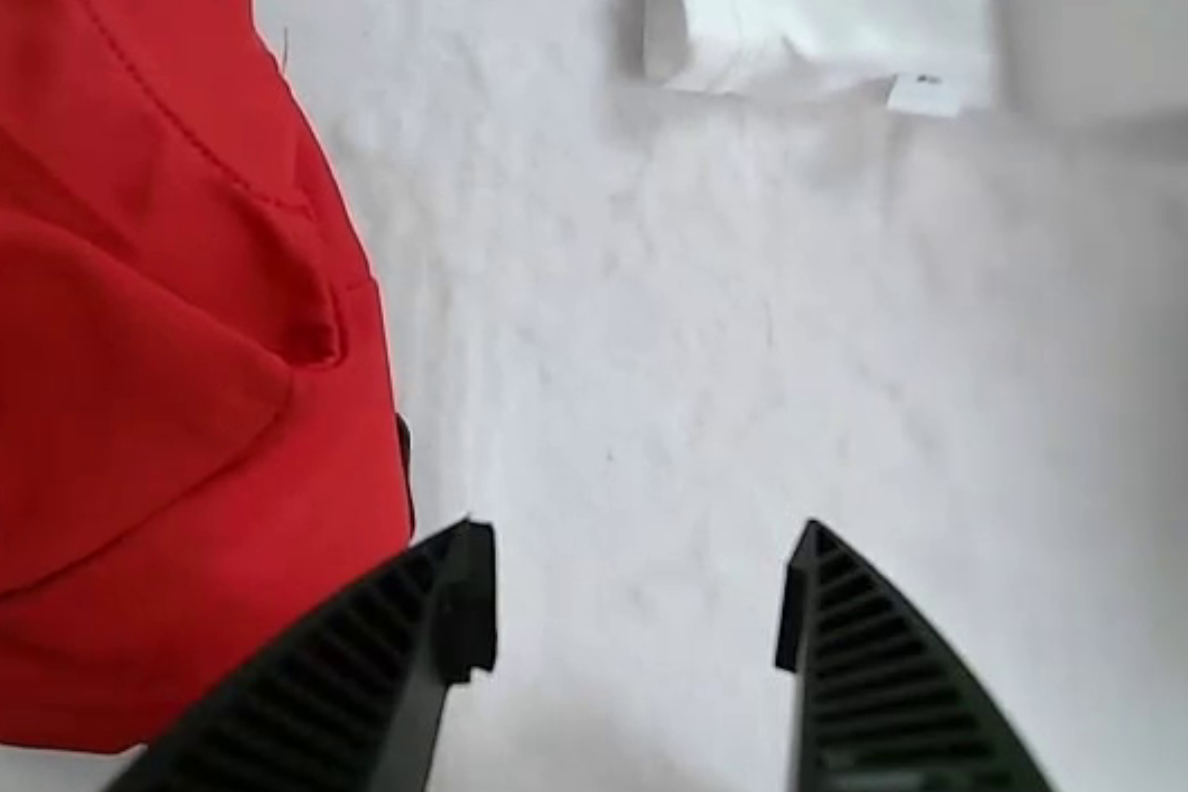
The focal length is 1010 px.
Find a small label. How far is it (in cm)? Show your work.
Location: (917, 93)
Edges: (891, 91), (962, 100)
Span in pixels = sqrt((962 - 891)**2 + (100 - 91)**2) = 72 px
Actual span ~ 1.6 cm
Distance from the camera = focal length * actual span / span in pixels = 1010 * 1.6 / 72 = 22.4 cm
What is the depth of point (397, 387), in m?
0.262
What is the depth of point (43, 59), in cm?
18.8
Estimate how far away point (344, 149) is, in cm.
25.8
